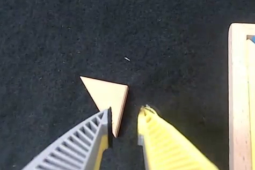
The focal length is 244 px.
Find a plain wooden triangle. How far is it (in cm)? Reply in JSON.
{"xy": [106, 94], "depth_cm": 16.4}
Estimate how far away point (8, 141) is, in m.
0.169
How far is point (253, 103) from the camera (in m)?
0.151
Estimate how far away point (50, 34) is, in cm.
19.7
